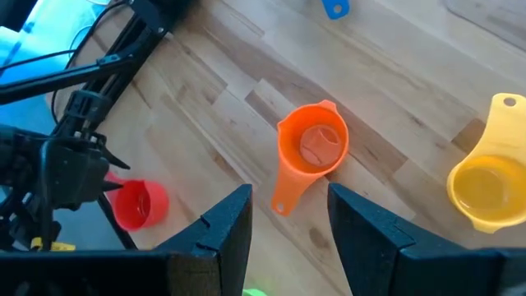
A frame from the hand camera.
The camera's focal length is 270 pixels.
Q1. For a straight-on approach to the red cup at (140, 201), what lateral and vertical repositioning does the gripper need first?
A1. left 221mm, then down 178mm

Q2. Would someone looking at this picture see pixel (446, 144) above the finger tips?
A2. yes

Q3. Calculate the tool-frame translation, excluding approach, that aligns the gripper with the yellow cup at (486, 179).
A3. right 230mm, then down 78mm

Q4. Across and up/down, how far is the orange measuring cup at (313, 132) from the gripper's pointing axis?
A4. right 52mm, then down 53mm

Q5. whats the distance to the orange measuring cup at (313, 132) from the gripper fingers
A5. 268mm

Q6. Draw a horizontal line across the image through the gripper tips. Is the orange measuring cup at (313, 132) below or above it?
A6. above

